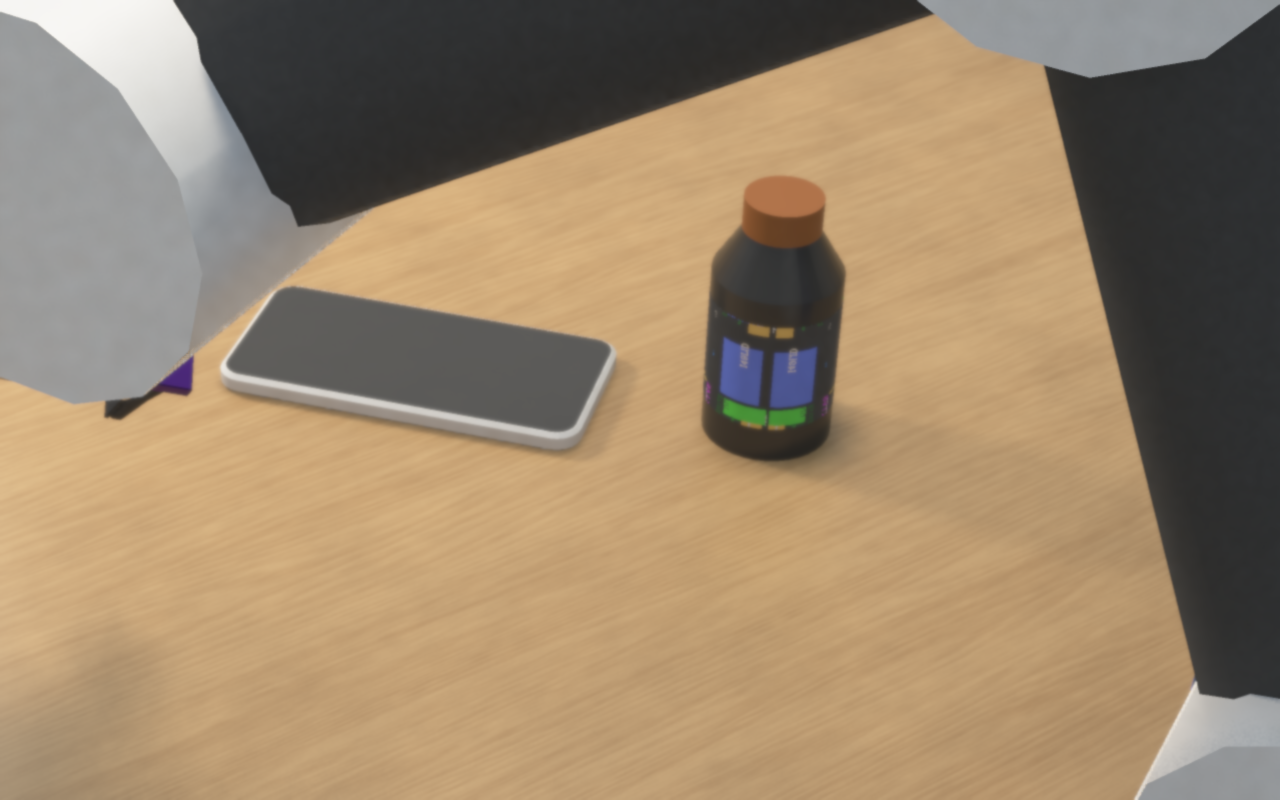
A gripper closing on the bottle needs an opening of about 4.9 cm.
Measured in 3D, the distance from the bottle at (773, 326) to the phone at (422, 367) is 14.8 cm.
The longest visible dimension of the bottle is 10.9 cm.
